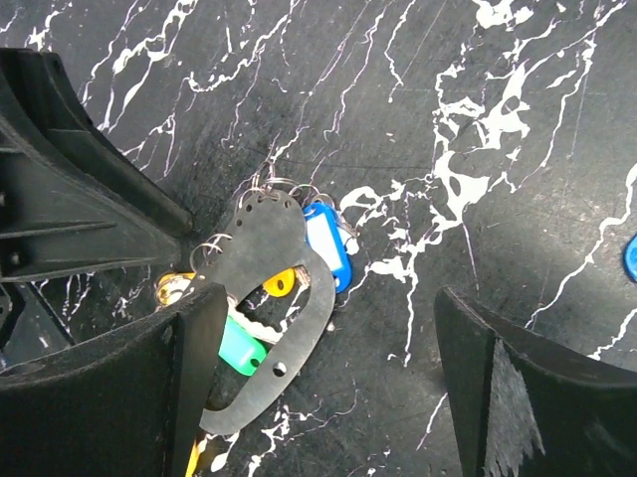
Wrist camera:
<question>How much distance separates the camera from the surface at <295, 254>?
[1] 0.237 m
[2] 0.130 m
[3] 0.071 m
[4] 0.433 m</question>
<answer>[1]</answer>
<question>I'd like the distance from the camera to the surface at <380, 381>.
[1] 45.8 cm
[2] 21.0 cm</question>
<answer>[2]</answer>
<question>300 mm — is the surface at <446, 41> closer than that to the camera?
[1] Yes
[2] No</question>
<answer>[1]</answer>
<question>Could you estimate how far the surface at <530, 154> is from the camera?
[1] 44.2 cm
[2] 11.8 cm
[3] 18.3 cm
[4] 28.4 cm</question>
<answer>[3]</answer>
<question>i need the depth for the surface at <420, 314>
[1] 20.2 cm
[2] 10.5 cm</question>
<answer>[1]</answer>
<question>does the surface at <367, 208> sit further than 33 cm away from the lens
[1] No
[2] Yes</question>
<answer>[1]</answer>
